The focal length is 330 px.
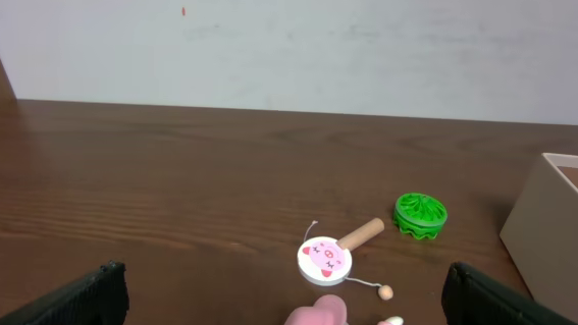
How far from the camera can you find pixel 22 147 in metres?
0.472

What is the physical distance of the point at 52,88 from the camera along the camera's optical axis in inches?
24.17

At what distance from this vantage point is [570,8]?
1.650 feet

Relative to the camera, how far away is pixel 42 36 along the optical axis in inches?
22.12

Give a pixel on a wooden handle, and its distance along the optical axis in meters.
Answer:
(363,233), 0.331 meters

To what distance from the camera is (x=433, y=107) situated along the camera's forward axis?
1.959 feet

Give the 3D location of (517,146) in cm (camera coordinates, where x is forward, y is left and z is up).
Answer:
(53.1, -36.3, 2.6)

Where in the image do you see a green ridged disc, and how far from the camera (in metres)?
(420,214), 0.343 metres

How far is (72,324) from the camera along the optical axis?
0.075m

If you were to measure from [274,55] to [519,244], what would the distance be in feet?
1.419

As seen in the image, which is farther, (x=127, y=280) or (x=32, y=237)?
(x=32, y=237)

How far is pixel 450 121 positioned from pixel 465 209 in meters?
0.259

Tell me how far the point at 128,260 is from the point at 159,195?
101 mm

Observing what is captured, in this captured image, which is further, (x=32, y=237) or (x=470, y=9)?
(x=470, y=9)

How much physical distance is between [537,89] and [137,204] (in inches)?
25.72

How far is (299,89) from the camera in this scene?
0.590 metres

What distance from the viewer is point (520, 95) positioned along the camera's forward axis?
0.577 m

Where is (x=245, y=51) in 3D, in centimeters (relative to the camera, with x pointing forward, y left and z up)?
(55.9, 7.5, 18.8)

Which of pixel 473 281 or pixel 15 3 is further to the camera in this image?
pixel 15 3
